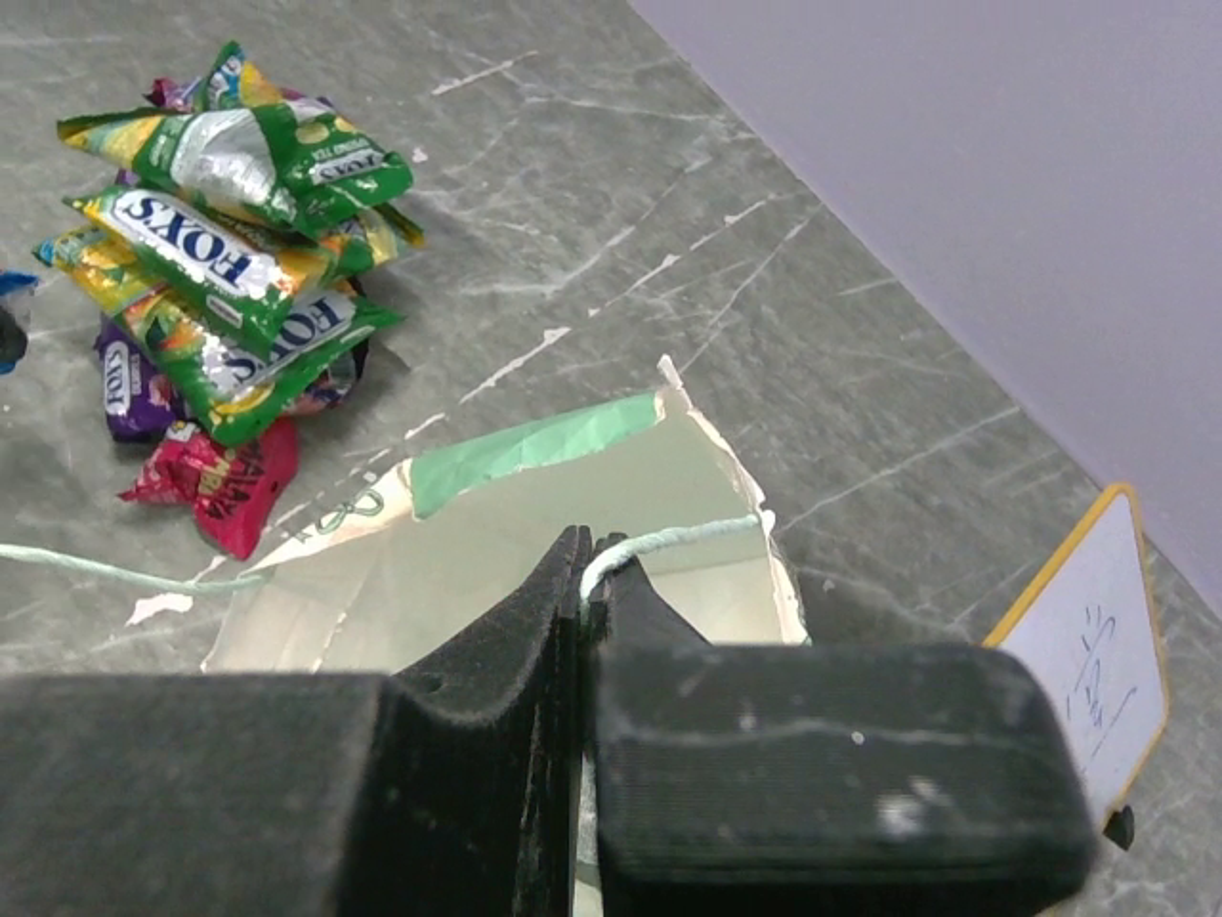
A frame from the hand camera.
[request] The green snack packet @ (287, 163) would end up on which side, left or right, if the picture were turned through 360°?
[reply] left
[request] Would a robot be mistaken if it reported that the red candy @ (231, 486) appears right of the blue packet @ (20, 342) in the camera image?
[reply] no
[request] Reading the photo row by row from the top, which of the blue packet @ (20, 342) or the green snack packet @ (287, 163) would you reach first?
[reply] the green snack packet
[request] If a spotlight sweeping sideways lit the blue packet @ (20, 342) first and then the green snack packet @ (287, 163), which way was it moving, left or right?
[reply] right
